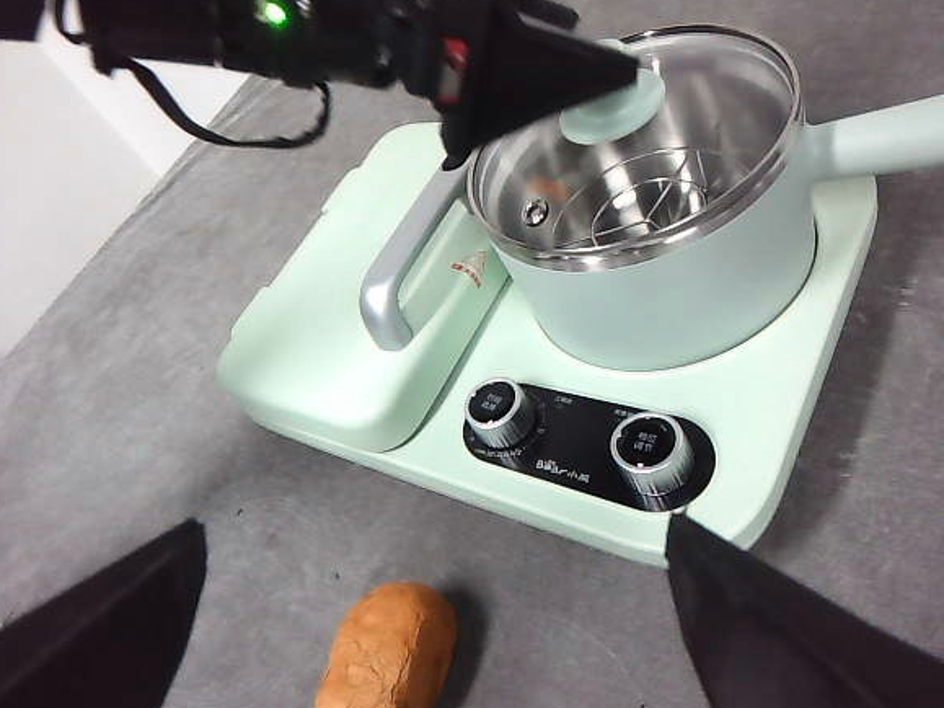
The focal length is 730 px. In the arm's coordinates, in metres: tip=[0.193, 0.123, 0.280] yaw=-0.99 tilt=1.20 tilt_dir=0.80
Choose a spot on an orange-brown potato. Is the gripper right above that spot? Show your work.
Orange-brown potato: at (385, 669)
Spot straight below the gripper: below the image
Offset right in the image: about -0.138 m
Offset up in the image: about 0.079 m
Image right, in the arm's axes = (cos(yaw), sin(yaw)) = (cos(-0.99), sin(-0.99)) = (0.549, -0.836)
Image up, in the arm's axes = (-sin(yaw), cos(yaw)) = (0.836, 0.549)
Move = offset right * image right + offset up * image up = -0.138 * (0.549, -0.836) + 0.079 * (0.836, 0.549) = (-0.010, 0.159) m
Target = tip + move = (0.193, 0.123) + (-0.010, 0.159) = (0.183, 0.282) m
Distance to move = sqrt((-0.010)^2 + 0.159^2) = 0.159 m
Lined up (within 0.02 m)? 0.159 >= 0.02, so no
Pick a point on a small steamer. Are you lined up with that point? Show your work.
Small steamer: at (667, 287)
Spot straight below the gripper: below the image
Offset right in the image: about 0.042 m
Offset up in the image: about 0.189 m
Image right, in the arm's axes = (cos(yaw), sin(yaw)) = (cos(-0.99), sin(-0.99)) = (0.549, -0.836)
Image up, in the arm's axes = (-sin(yaw), cos(yaw)) = (0.836, 0.549)
Move = offset right * image right + offset up * image up = 0.042 * (0.549, -0.836) + 0.189 * (0.836, 0.549) = (0.181, 0.069) m
Target = tip + move = (0.193, 0.123) + (0.181, 0.069) = (0.374, 0.192) m
Distance to move = sqrt(0.181^2 + 0.069^2) = 0.194 m
Lined up (within 0.02 m)? 0.194 >= 0.02, so no
